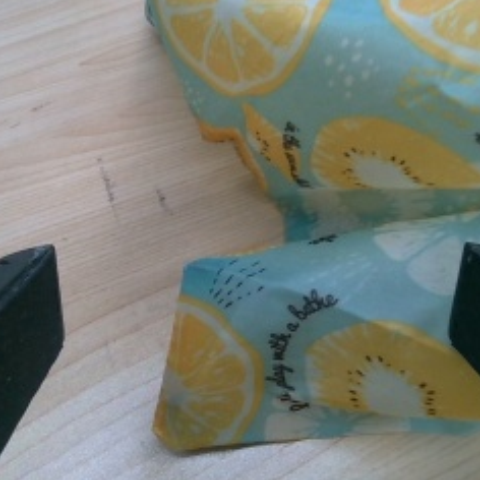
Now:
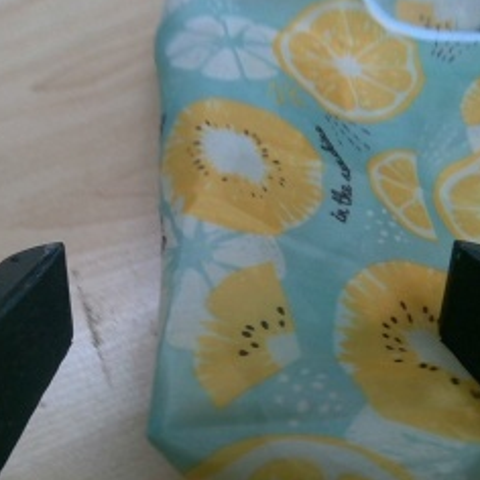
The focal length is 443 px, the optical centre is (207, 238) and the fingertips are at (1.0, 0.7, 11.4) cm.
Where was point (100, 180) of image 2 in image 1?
[122, 107]
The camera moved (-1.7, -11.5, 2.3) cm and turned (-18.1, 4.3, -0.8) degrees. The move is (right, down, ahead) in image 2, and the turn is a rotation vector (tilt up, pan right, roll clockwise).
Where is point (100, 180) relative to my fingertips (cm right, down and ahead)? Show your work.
In image 1: (122, 107)
Lens distortion: small
Without the rotation = (122, 107) rotated by (18.1, -4.3, 0.8) degrees = (73, -74)
Parallax in y = -74 - 180 = -254 px
Pixels from centre = -74 - 238 = -312 px
Depth = (focal length * move down - pixels from centre * move ahead) / parallax = (443 * (-11.5) - (-312) * 2.3) / (-254) = (-5094.5 - (-717.6)) / (-254) = -4376.9 / (-254) = 17.2 cm
Right of the camera = (x - centre x) * depth / focal length = (100 - 207) * 17.2 / 443 = -4.2 cm
Down from the camera = (y - centre y) * depth / focal length = (180 - 238) * 17.2 / 443 = -2.3 cm
From the fingertips = (right, down, depth) - fingertips = (-4.2, -2.3, 17.2) - (1.0, 0.7, 11.4) = (-5.2, -3.0, 5.8) cm
Would closing now pinch that exact spot? no
